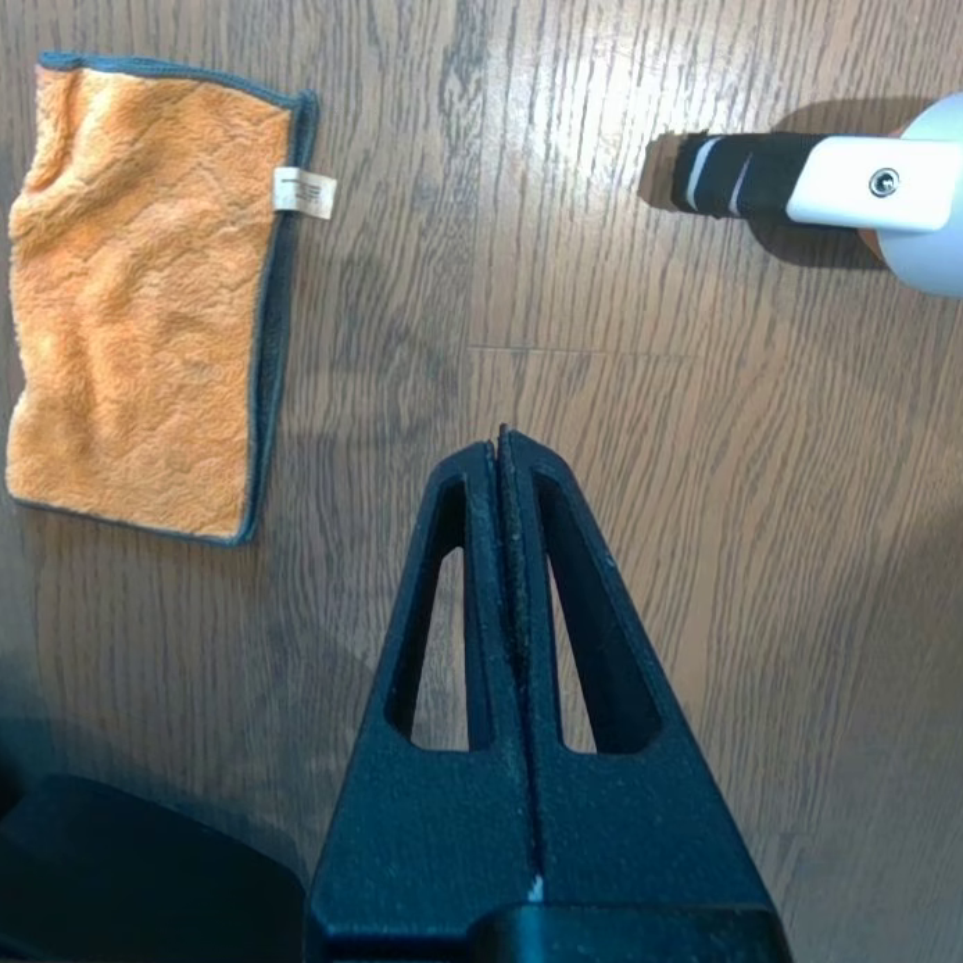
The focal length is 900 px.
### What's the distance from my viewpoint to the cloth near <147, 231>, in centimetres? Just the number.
44.2

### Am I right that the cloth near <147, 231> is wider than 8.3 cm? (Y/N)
Y

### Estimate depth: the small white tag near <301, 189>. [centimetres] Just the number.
43.3

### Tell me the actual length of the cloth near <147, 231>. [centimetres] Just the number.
23.7

